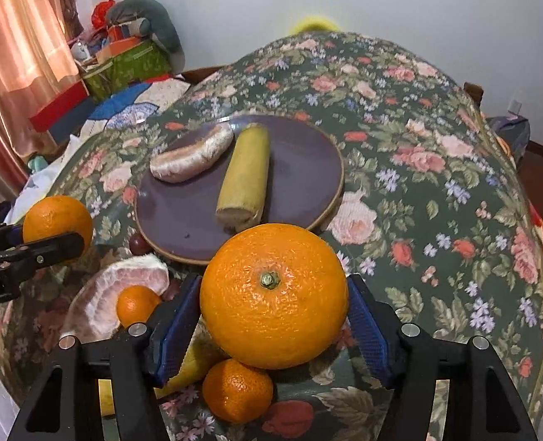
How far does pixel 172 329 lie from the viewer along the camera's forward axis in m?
0.08

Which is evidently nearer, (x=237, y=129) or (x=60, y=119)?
(x=237, y=129)

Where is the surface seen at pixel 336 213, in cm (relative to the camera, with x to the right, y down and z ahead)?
(5.1, -0.5, 19.7)

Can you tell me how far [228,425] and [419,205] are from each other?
215 millimetres

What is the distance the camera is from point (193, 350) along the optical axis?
0.12 m

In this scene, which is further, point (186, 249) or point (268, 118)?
point (268, 118)

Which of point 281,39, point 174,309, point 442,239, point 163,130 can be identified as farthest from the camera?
point 281,39

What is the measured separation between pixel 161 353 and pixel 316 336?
0.06 metres

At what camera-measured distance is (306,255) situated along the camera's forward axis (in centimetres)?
10.4

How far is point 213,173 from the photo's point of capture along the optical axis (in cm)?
25.0

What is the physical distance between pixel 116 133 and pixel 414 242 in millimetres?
411

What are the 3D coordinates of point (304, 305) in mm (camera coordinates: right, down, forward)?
(13, 32, 93)

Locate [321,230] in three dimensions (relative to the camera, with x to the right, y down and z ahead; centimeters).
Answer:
(3.7, 0.7, 19.0)

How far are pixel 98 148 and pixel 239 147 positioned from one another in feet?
0.83

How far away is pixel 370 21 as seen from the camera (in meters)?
0.94

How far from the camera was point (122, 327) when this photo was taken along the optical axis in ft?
0.49

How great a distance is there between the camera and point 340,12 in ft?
3.13

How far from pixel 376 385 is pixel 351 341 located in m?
0.03

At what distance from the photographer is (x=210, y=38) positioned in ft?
4.14

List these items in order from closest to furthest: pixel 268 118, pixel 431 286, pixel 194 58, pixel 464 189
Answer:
pixel 431 286
pixel 464 189
pixel 268 118
pixel 194 58

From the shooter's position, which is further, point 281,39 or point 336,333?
point 281,39

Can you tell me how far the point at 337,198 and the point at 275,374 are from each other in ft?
0.43

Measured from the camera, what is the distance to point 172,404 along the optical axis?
118mm
